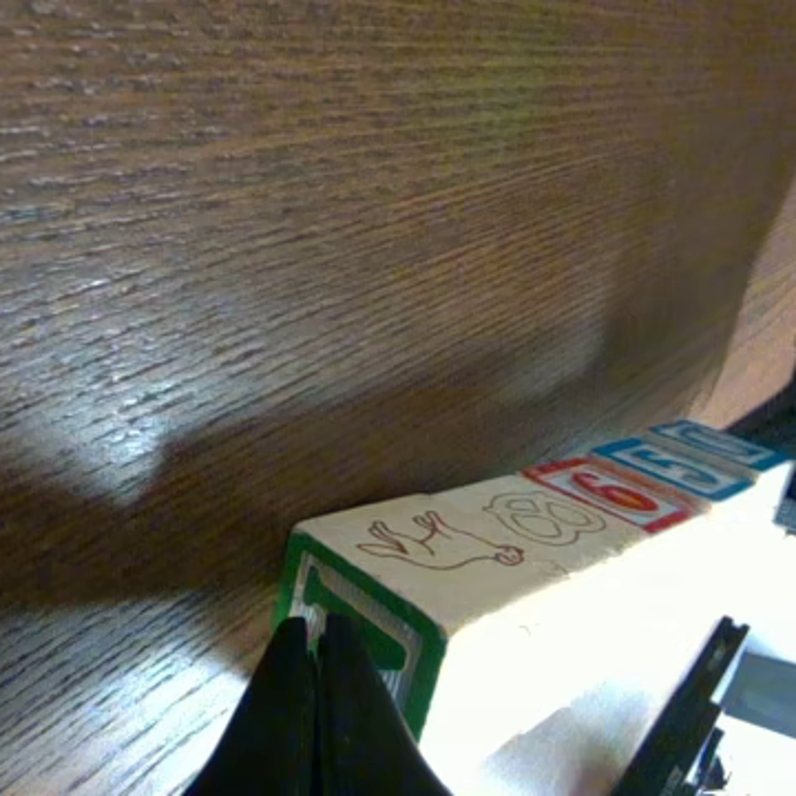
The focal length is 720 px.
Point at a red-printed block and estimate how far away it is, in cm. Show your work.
Pixel: (620, 494)
Edges: (548, 462), (684, 521)
Apparent span = √((684 - 548)² + (521 - 462)²) = 148 px
Physical span ≈ 2.8 cm
Depth = focal length × physical span / apparent span = 720 × 2.8 / 148 = 13.6 cm
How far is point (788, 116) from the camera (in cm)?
23.5
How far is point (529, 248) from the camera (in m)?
0.13
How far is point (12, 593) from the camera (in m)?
0.07
